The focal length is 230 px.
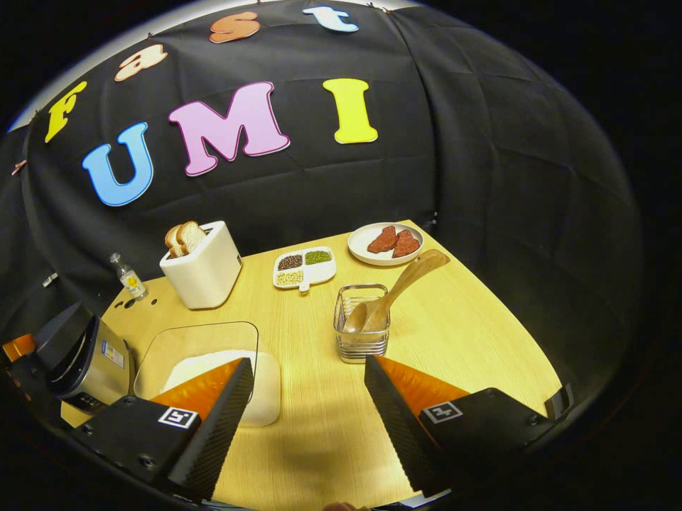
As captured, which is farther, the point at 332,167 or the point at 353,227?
the point at 353,227

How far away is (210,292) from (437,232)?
93.6cm

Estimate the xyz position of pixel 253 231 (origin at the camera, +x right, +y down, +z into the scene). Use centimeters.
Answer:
(-29.4, -9.4, 73.5)

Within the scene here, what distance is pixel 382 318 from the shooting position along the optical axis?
11.48 inches

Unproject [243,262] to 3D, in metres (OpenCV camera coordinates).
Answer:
(-0.301, 0.023, 0.663)

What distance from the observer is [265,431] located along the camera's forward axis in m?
0.214

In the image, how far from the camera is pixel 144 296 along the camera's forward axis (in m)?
0.538

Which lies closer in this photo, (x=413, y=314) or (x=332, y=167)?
(x=413, y=314)

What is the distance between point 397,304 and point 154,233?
785mm

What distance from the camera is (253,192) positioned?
670 millimetres

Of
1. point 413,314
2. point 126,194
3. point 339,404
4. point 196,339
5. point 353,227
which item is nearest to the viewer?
point 339,404

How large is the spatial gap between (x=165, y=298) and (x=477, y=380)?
2.634 ft

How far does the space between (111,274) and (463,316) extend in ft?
3.945

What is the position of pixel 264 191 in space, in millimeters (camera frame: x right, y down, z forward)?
(-240, -238, 683)

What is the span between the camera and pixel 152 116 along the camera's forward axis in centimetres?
39.1

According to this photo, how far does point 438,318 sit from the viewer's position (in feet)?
1.241

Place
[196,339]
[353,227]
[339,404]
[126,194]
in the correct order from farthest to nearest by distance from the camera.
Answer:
[353,227], [126,194], [196,339], [339,404]

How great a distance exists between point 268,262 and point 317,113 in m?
0.576

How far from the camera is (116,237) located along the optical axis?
0.514 m

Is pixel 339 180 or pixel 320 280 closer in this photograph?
pixel 320 280

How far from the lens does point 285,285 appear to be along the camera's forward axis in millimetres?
511

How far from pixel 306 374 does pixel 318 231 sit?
601mm

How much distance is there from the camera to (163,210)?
56.8 centimetres
